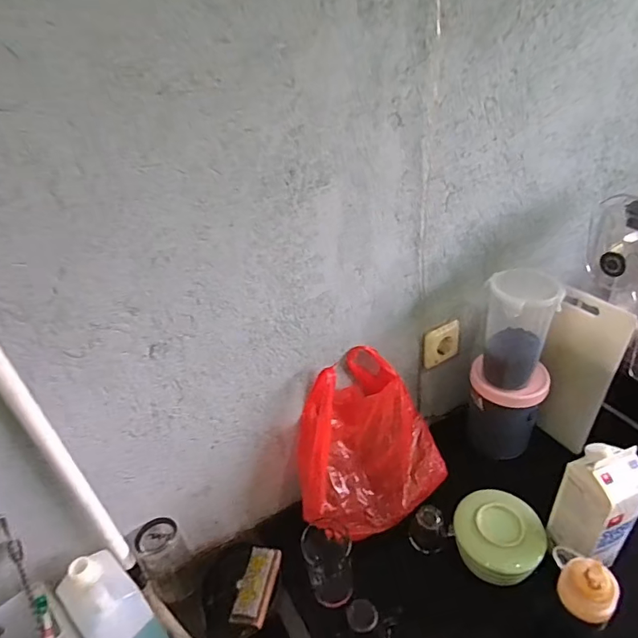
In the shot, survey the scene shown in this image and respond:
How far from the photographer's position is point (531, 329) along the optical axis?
0.770 metres

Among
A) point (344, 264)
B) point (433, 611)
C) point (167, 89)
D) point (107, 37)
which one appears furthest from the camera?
point (433, 611)

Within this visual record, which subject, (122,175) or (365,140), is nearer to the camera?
(122,175)

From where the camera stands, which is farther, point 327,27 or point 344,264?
point 344,264

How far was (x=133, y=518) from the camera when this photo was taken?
65.0cm

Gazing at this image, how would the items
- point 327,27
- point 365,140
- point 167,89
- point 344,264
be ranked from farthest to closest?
point 344,264 → point 365,140 → point 327,27 → point 167,89

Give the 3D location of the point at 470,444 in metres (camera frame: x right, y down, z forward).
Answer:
(0.300, 0.248, 0.892)

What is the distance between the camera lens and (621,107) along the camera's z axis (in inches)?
31.05

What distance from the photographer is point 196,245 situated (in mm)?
501

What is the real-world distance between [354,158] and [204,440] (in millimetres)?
441

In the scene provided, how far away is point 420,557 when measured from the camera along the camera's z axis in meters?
0.748

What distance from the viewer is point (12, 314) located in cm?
43.8

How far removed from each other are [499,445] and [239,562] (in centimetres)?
53.0

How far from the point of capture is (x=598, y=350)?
0.786 meters

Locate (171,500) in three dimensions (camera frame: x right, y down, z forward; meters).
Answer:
(-0.222, 0.273, 0.676)

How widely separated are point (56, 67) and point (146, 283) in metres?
0.211

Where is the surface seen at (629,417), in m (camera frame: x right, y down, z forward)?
(0.534, 0.170, 0.774)

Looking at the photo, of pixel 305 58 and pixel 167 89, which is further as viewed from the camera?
pixel 305 58

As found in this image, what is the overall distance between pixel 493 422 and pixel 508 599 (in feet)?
1.006

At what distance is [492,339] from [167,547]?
0.603m

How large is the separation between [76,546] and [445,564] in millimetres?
562

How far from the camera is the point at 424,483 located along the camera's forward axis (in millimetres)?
773

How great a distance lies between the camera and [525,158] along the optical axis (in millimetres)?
714
